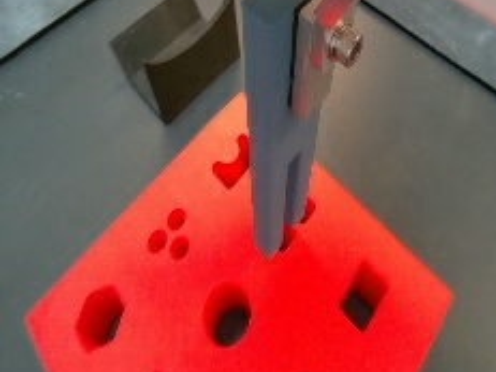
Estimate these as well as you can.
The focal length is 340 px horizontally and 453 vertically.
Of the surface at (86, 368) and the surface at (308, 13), the surface at (86, 368) is lower.
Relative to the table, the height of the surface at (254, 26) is 8.7 in.
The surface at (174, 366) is 2.0 in above the table.
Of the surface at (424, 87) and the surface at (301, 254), the surface at (301, 254) is higher.
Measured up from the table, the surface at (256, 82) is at 7.9 in.
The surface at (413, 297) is 2.0 in above the table.
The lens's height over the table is 12.0 in.
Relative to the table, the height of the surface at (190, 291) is 2.0 in.
